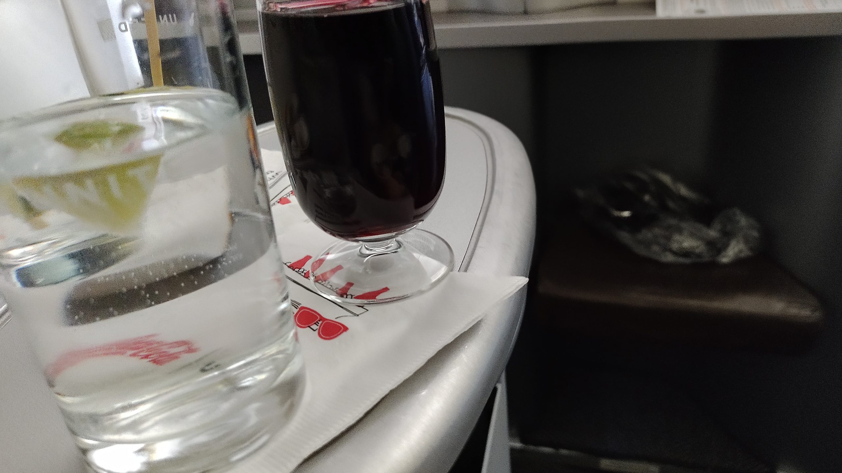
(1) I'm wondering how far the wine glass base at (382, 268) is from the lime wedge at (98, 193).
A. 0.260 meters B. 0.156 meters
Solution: B
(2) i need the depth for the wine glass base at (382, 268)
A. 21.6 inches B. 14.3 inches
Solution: B
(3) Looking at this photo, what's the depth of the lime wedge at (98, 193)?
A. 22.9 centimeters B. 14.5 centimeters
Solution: A
